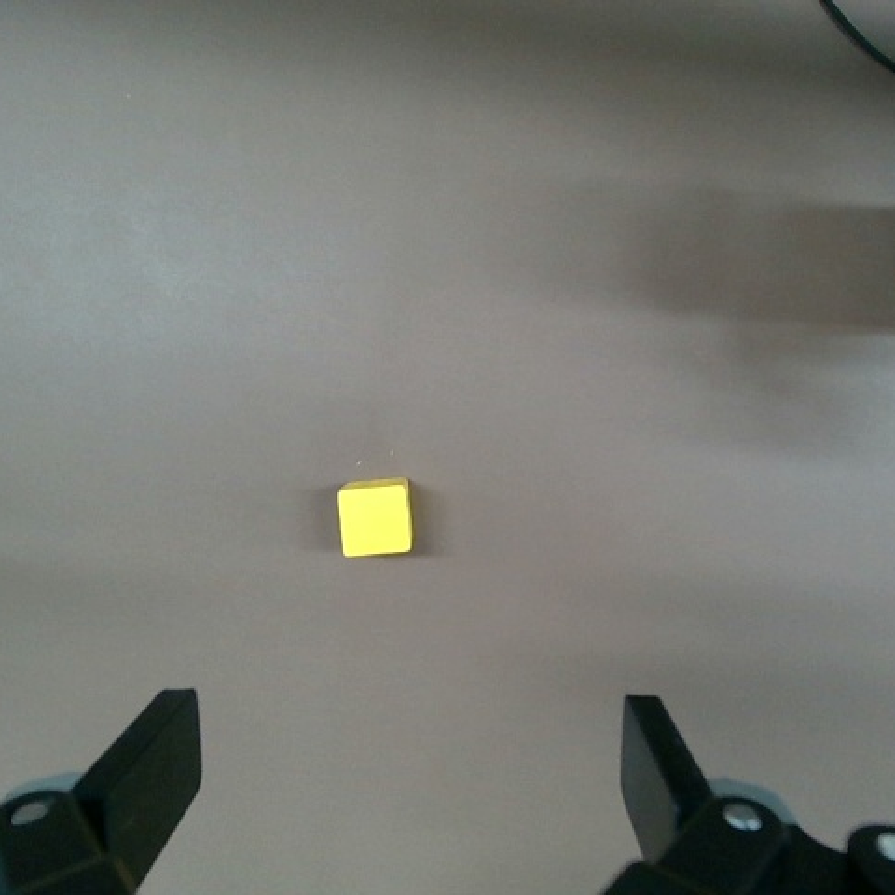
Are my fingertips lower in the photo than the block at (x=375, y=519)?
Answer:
Yes.
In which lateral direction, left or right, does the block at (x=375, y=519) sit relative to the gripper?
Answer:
Left.
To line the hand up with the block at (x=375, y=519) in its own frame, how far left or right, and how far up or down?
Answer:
Left 2.0 in, down 1.3 in.
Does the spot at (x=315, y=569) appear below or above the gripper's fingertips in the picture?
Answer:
Above.
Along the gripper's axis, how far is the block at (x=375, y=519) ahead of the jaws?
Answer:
~14.2 in.
